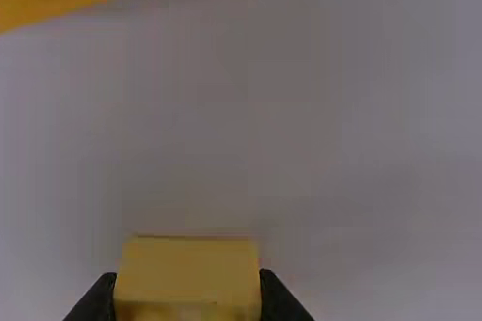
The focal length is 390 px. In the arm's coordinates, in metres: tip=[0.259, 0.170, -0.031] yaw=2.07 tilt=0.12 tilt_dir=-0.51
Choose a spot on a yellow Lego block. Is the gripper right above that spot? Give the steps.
Yellow Lego block: pixel (186, 293)
Spot straight below the gripper: (189, 294)
Gap right in the image: about 0.001 m
Gap up in the image: about 0.014 m
Image right, in the arm's axes = (cos(yaw), sin(yaw)) = (cos(2.07), sin(2.07)) = (-0.479, 0.878)
Image up, in the arm's axes = (-sin(yaw), cos(yaw)) = (-0.878, -0.479)
Move = gap right * image right + gap up * image up = 0.001 * (-0.479, 0.878) + 0.014 * (-0.878, -0.479) = (-0.013, -0.006) m
New position = tip + move = (0.259, 0.170) + (-0.013, -0.006) = (0.246, 0.164) m
Length of the move = sqrt((-0.013)^2 + (-0.006)^2) = 0.014 m
Lined up (within 0.02 m)? 0.014 < 0.02, so yes
